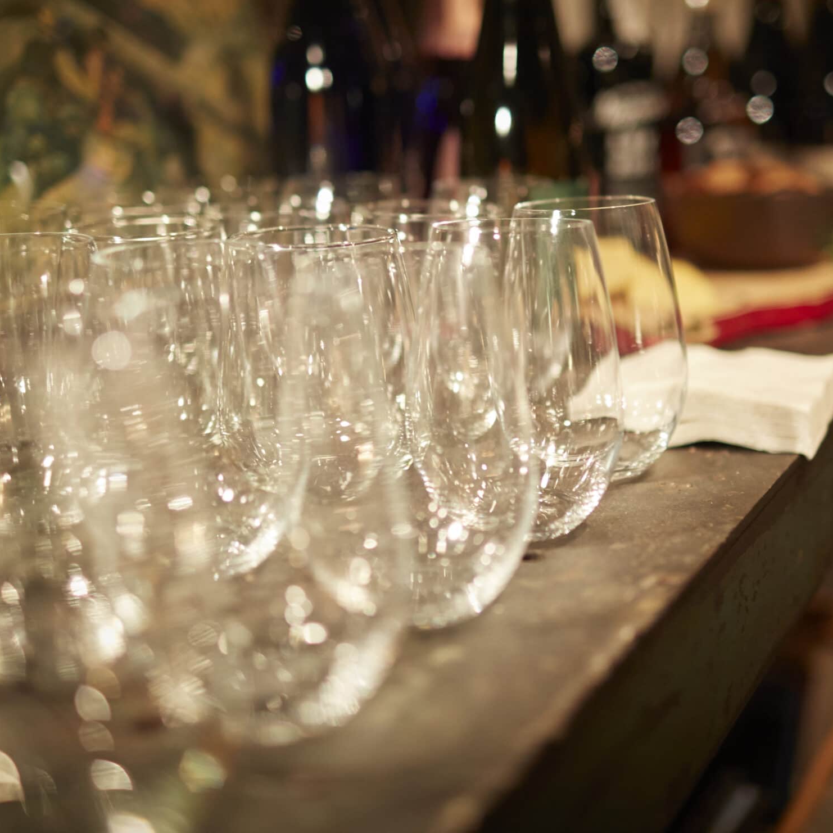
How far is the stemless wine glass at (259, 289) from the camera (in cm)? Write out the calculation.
Opposite edges: (398, 234), (400, 464)
True size ≈ 10.2 cm
Size in pixels = √((400 − 398)² + (464 − 234)²) = 230 px
Focal length ≈ 1060 px
Depth = focal length × true size ÷ size in pixels = 1060 × 10.2 ÷ 230 = 47.0 cm
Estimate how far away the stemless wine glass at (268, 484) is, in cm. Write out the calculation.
Opposite edges: (207, 239), (336, 725)
True size ≈ 17.0 cm
Size in pixels = √((336 − 207)² + (725 − 239)²) = 503 px
Depth = focal length × true size ÷ size in pixels = 1060 × 17.0 ÷ 503 = 35.8 cm
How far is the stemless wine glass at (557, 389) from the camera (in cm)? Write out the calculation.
Opposite edges: (462, 219), (569, 533)
True size ≈ 16.5 cm
Size in pixels = √((569 − 462)² + (533 − 219)²) = 332 px
Depth = focal length × true size ÷ size in pixels = 1060 × 16.5 ÷ 332 = 52.7 cm
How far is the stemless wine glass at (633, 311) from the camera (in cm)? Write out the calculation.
Opposite edges: (547, 198), (647, 469)
True size ≈ 16.4 cm
Size in pixels = √((647 − 547)² + (469 − 198)²) = 289 px
Depth = focal length × true size ÷ size in pixels = 1060 × 16.4 ÷ 289 = 60.2 cm
